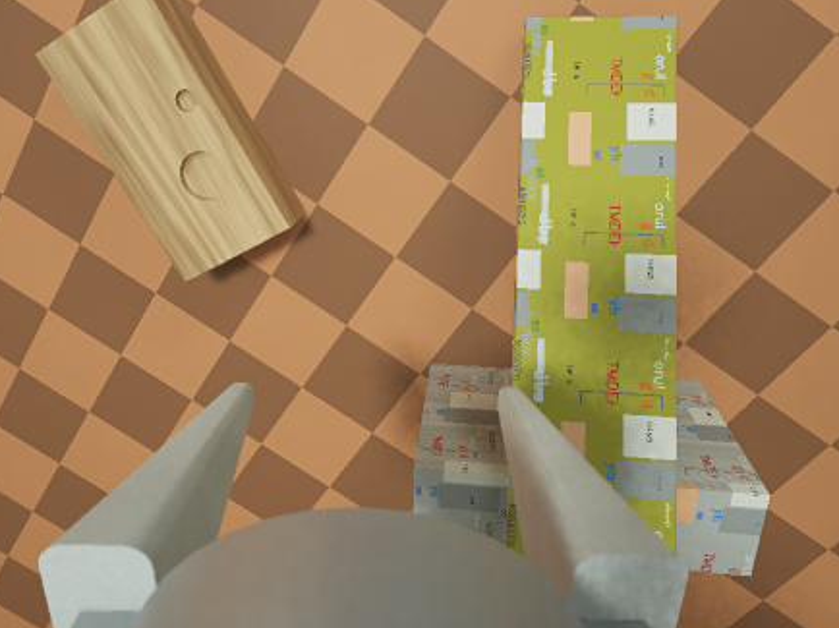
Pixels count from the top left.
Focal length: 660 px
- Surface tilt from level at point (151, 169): 0°
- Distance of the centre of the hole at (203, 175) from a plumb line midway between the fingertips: 9.6 centimeters
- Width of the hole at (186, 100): 0.9 centimeters
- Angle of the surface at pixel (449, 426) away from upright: 0°
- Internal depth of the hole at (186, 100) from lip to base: 0.4 centimeters
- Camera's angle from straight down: 24°
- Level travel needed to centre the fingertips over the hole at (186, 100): 11.4 centimeters
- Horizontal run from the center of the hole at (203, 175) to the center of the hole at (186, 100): 3.1 centimeters
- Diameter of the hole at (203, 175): 2.1 centimeters
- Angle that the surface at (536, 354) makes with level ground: 28°
